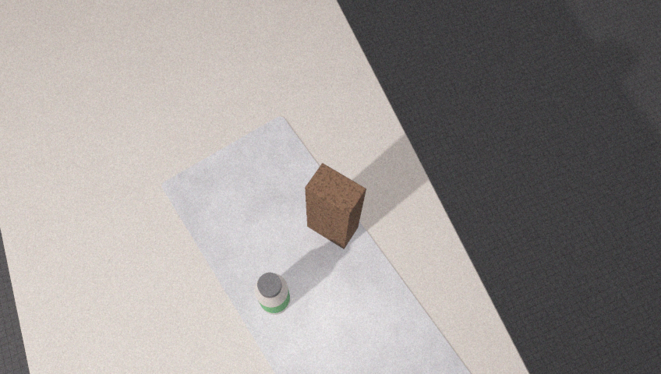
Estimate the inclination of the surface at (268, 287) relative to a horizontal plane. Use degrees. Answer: 0
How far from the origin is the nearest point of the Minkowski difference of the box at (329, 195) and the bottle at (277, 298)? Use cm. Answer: 9.4
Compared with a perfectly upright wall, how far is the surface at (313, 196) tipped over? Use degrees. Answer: 1
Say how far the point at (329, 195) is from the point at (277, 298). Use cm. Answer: 15.0
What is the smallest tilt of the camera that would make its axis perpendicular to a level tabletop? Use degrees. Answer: 22
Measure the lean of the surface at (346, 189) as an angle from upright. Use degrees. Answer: 90
